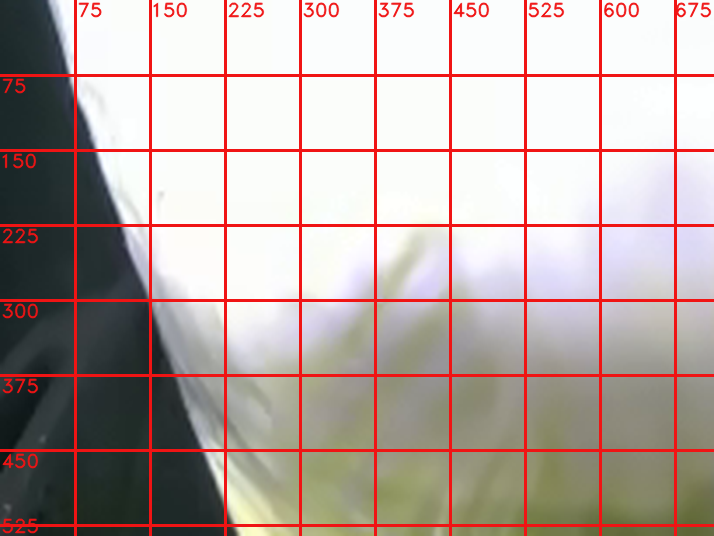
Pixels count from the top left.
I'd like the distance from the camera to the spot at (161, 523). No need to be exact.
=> Around 17 centimeters.
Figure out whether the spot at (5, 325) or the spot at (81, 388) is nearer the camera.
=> The closer one is the spot at (81, 388).
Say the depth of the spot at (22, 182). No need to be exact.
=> Maybe 15 centimeters.
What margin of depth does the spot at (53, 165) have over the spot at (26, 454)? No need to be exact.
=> Depth difference is 6 centimeters.
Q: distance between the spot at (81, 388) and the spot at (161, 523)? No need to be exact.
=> Best guess: 7 centimeters.
